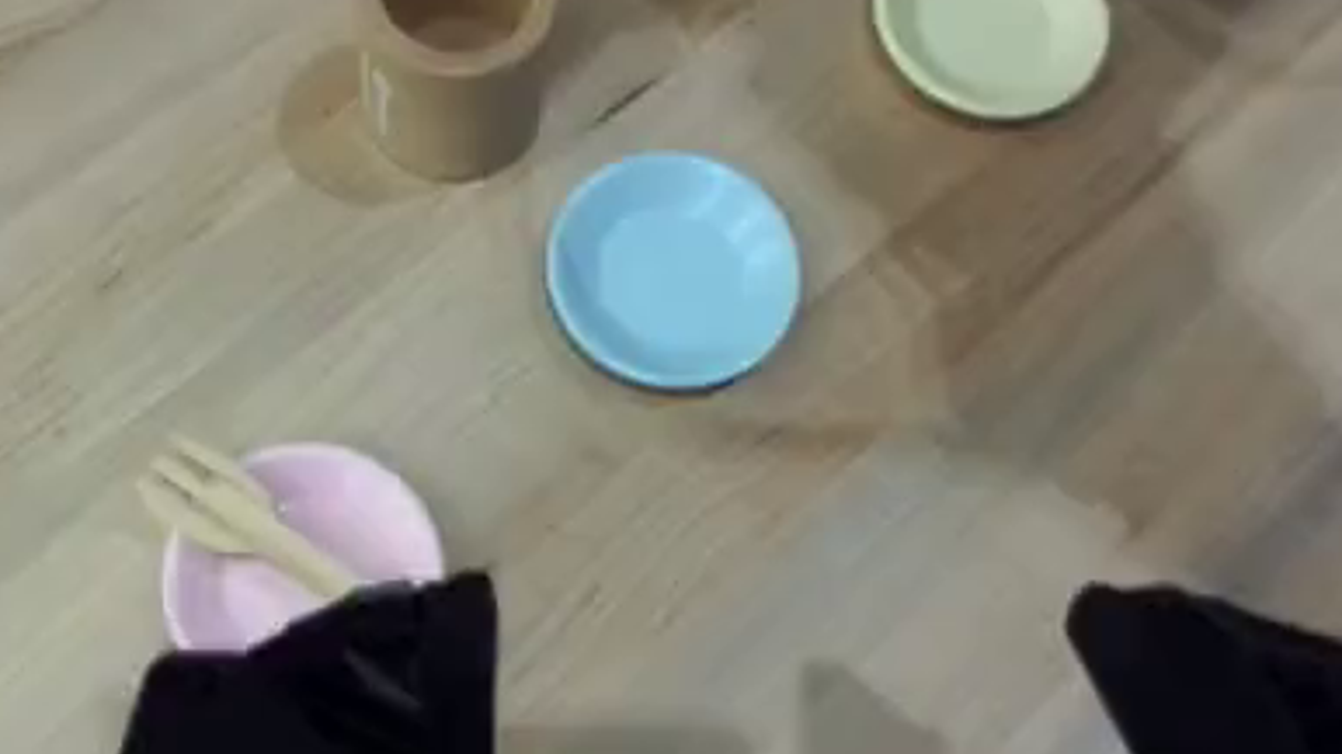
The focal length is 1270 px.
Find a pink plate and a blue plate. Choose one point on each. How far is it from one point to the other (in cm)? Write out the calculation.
Pink plate: at (352, 509), depth ≈ 36.9 cm
Blue plate: at (676, 283), depth ≈ 39.8 cm
Difference in the image plane ≈ 12.1 cm
Depth difference = 39.8 − 36.9 = 2.9 cm
Straight-line distance = √(difference in the image plane² + depth difference²) = √(12.1² + 2.9²) = 12.4 cm
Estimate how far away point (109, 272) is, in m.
0.390
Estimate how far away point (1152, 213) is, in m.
0.420
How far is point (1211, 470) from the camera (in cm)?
39.8
